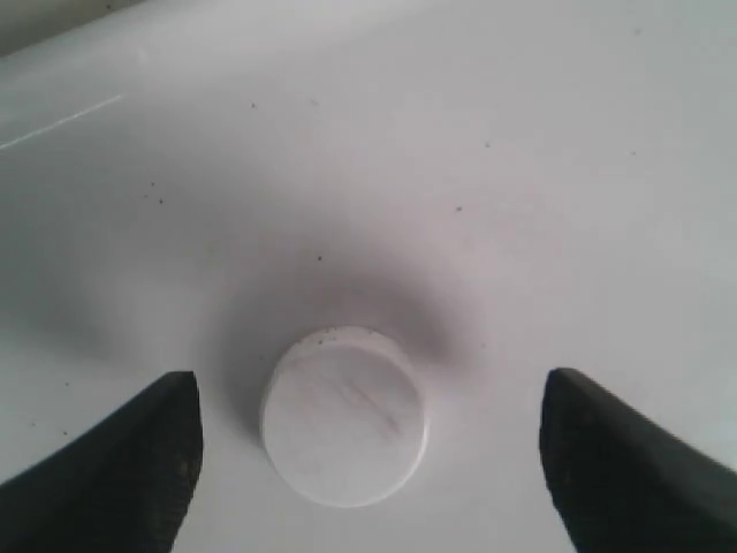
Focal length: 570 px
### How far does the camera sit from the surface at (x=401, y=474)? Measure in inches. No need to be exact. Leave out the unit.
5

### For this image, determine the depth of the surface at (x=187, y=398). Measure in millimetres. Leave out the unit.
105

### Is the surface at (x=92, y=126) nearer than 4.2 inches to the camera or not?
nope

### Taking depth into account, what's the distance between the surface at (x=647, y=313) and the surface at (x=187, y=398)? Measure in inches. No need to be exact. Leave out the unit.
4

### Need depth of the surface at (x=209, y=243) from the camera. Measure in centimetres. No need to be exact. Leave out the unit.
14

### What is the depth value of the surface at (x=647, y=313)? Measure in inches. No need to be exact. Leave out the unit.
6

